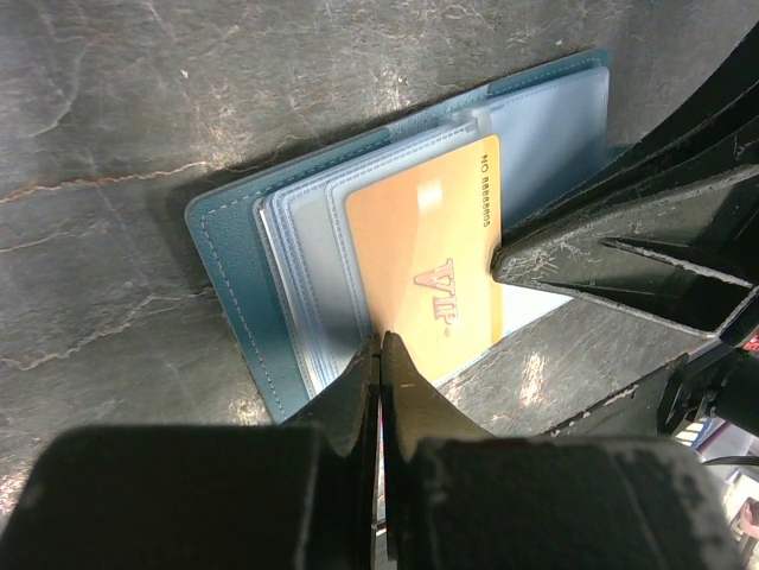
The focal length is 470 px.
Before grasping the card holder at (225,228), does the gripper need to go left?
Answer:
Yes
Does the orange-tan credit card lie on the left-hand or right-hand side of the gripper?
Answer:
Right
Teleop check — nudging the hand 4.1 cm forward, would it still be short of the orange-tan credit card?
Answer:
No
